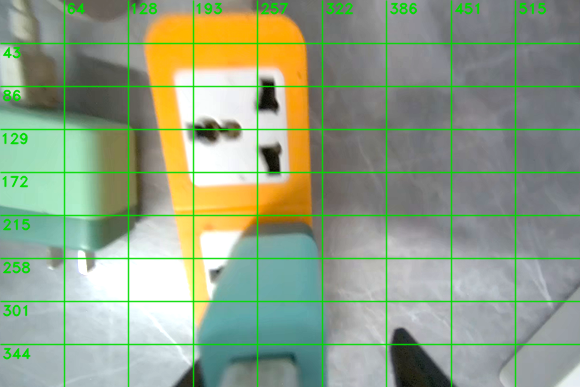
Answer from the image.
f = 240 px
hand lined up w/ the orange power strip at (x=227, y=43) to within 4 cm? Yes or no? no
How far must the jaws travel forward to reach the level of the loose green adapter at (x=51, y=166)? approximately 1.9 cm
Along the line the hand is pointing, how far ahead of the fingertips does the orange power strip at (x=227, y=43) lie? approximately 2.2 cm
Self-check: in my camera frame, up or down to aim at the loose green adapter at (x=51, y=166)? up
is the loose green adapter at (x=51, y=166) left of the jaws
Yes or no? yes
